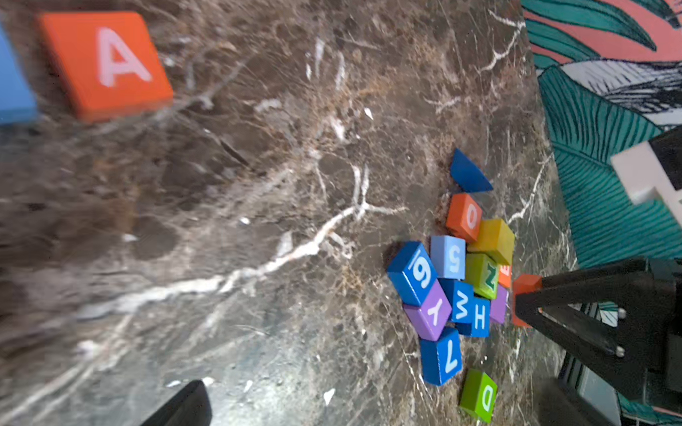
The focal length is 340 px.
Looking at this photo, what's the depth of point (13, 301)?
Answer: 11.6 cm.
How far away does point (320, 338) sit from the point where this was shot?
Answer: 18.9 cm.
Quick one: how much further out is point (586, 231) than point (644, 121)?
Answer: 10.2 cm.
